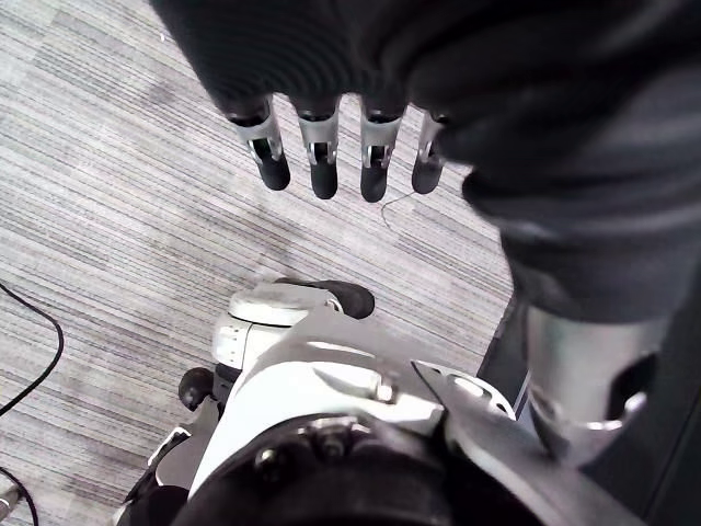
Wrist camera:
Estimate the distance between the camera and the floor at pixel (111, 220).
[A] 1127 mm [B] 534 mm
B
From this vantage point, how far off is pixel (218, 82)?
[A] 54 mm [B] 88 mm
B
How far from the camera would you say pixel (23, 450) is?
[A] 120 mm [B] 248 mm [C] 516 mm
C
Give the depth of pixel (180, 409) relative to the camera.
[A] 560 mm [B] 951 mm [C] 194 mm [D] 330 mm
A
